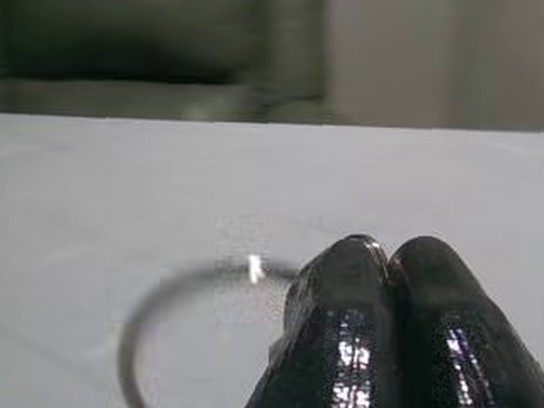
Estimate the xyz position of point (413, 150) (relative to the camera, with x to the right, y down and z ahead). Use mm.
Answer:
(174, -65, 835)

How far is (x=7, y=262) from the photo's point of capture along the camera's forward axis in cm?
43.1

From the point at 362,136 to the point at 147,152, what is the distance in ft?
0.868

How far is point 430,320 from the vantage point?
71mm

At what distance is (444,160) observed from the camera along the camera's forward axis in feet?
2.644

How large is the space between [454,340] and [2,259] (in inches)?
16.22

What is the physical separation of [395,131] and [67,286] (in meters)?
0.559

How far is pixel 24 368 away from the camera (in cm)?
33.2

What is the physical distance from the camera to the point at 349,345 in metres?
0.067

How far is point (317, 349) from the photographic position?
0.221ft

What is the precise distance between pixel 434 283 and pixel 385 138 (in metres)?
0.797

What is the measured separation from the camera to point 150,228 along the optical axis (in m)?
0.488

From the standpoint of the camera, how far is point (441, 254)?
9.0 cm

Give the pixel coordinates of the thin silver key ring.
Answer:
(177,361)

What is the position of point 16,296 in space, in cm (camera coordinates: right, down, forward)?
(-14.2, 5.2, 39.4)
